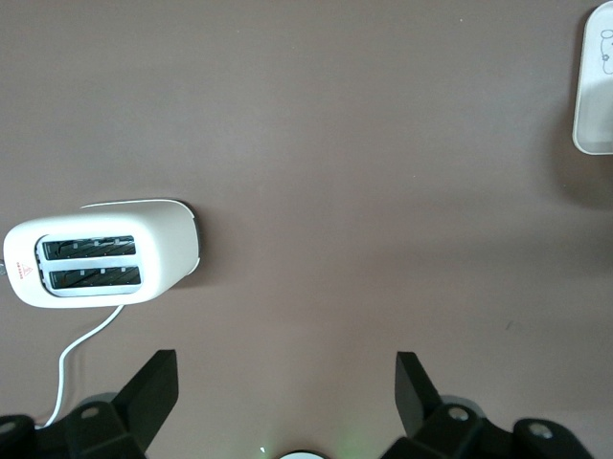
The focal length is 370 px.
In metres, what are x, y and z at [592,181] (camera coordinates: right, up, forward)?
(0.461, 0.086, 0.600)

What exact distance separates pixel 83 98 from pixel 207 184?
0.805 ft

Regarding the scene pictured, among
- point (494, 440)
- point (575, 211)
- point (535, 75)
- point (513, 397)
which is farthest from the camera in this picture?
point (513, 397)

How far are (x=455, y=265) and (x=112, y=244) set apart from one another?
54.4cm

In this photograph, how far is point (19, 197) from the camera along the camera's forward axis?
648mm

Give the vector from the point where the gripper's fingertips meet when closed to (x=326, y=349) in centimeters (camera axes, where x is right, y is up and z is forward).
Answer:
(4.1, -15.0, 51.3)

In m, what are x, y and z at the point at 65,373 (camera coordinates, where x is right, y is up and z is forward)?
(-0.472, -0.271, 0.711)

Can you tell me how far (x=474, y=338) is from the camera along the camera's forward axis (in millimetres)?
661

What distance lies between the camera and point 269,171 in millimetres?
620

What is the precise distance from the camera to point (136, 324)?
686 millimetres

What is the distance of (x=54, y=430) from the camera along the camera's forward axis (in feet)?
0.343

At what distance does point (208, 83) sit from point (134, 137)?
0.154m

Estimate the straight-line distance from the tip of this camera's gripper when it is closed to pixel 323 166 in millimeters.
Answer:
484

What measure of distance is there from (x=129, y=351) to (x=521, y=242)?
2.402 ft

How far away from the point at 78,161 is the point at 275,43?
388 mm

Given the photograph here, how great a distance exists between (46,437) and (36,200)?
691 millimetres

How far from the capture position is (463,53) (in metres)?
0.571

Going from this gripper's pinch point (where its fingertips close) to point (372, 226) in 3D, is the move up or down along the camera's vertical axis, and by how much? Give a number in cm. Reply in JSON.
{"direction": "up", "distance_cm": 7.5}

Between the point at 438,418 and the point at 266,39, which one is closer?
the point at 438,418

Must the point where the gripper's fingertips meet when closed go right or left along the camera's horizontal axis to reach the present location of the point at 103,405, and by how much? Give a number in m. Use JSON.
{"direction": "left", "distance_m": 0.050}

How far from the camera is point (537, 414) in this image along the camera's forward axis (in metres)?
0.684

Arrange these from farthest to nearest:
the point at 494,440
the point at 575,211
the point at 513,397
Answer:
1. the point at 513,397
2. the point at 575,211
3. the point at 494,440

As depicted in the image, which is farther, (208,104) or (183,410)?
(183,410)

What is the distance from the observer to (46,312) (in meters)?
0.688

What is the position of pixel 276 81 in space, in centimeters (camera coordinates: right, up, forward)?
(-5.3, 24.3, 59.1)

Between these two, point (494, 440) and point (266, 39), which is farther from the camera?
point (266, 39)

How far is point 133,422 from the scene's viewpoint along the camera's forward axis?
0.381ft
